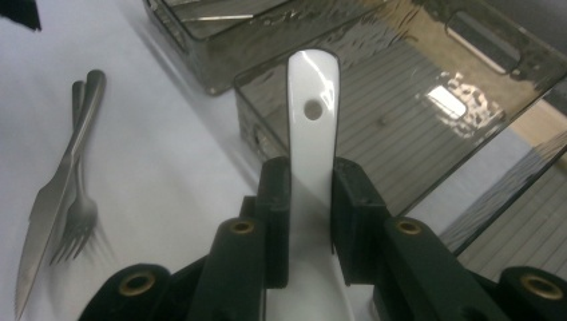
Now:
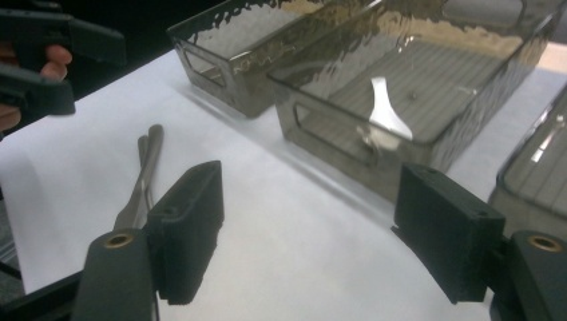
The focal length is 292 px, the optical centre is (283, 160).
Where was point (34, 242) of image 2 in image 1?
out of view
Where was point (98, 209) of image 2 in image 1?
[16, 170]
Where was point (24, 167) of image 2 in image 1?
out of view
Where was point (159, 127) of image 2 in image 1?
[101, 75]
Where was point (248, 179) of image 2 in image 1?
[192, 177]
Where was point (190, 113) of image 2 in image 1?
[142, 64]
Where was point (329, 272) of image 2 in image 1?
hidden
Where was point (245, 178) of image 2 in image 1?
[190, 174]
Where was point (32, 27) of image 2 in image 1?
out of view
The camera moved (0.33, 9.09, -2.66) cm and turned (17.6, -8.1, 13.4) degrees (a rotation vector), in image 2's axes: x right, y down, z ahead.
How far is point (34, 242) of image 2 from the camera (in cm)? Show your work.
Same point in image 1: out of view, so can't triangulate
Estimated depth ≈ 27.6 cm
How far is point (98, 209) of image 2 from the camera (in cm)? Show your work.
Same point in image 1: (16, 170)
Lens distortion: small
Corrected for the turn = (16, 170) rotated by (-17.6, 8.1, -13.4) degrees = (84, 314)
Parallax in y = 314 - 209 = 105 px
Pixels from centre = 314 - 160 = 154 px
Depth = (focal length · move down - pixels from centre · move ahead) / parallax = (292 · 9.09 - 154 · (-2.66)) / 105 = (2654.28 - (-409.64)) / 105 = 3063.92 / 105 = 29.2 cm
